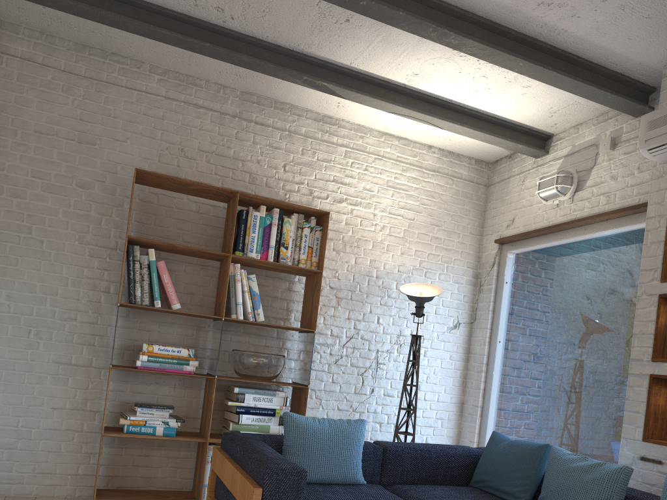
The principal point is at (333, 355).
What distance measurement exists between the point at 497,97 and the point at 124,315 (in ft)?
9.71

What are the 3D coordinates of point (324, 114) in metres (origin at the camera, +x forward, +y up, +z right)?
(4.43, 1.88, -0.07)

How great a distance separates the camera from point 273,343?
14.2 ft

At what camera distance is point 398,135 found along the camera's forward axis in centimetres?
466

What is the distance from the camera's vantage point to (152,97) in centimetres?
396

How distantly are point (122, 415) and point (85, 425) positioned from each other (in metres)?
0.33

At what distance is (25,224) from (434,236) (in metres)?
3.09

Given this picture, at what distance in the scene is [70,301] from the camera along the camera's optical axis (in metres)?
3.81

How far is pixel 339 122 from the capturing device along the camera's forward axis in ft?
14.7

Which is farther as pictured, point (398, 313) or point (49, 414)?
point (398, 313)

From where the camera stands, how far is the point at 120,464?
3.96m

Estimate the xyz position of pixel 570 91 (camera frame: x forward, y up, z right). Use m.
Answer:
(3.39, 1.58, 1.42)

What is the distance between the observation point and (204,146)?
4097 mm

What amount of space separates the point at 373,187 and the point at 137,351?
2.25 metres

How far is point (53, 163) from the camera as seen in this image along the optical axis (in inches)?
147

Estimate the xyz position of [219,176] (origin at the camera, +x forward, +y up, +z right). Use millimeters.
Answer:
(4142, 1306, -834)

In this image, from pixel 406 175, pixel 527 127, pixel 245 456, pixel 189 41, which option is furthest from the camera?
pixel 406 175

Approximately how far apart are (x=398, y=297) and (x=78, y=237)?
8.04ft

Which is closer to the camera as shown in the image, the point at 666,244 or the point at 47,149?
the point at 666,244

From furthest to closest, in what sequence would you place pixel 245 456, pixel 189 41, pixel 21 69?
pixel 21 69
pixel 189 41
pixel 245 456

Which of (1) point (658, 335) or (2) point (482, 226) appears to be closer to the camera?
(1) point (658, 335)

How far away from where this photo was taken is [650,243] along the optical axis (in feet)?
10.5

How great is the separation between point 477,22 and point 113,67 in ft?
7.93
